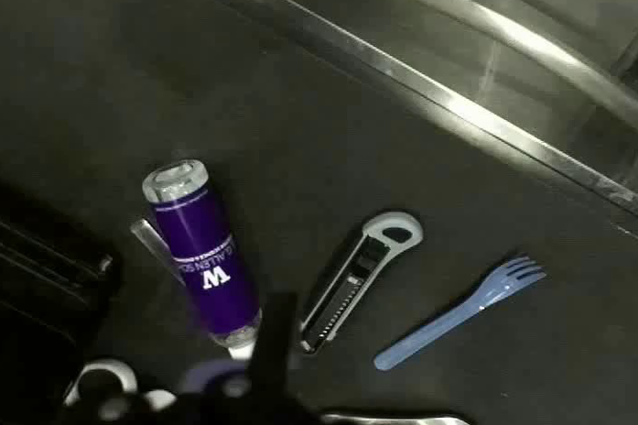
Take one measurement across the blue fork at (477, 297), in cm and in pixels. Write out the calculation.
Actual size ≈ 18.0 cm
Endpoints: (374, 359), (536, 263)
Apparent size = √((536 - 374)² + (359 - 263)²) = 188 px
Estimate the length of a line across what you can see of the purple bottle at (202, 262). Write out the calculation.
Actual size ≈ 4.7 cm
Endpoints: (180, 272), (235, 248)
Apparent size = √((235 - 180)² + (272 - 248)²) = 60 px
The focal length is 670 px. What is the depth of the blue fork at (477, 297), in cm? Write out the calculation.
Distance from the camera = focal length × actual size / apparent size = 670 × 18.0 / 188 = 64.1 cm
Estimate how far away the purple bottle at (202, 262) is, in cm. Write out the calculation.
Distance from the camera = focal length × actual size / apparent size = 670 × 4.7 / 60 = 52.5 cm
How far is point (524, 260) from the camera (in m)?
0.584
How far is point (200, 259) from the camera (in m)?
0.536
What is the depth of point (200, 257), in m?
0.535
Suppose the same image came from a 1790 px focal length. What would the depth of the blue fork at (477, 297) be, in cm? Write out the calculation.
Distance from the camera = focal length × actual size / apparent size = 1790 × 18.0 / 188 = 171.4 cm
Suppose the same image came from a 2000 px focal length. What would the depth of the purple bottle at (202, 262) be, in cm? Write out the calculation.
Distance from the camera = focal length × actual size / apparent size = 2000 × 4.7 / 60 = 156.7 cm
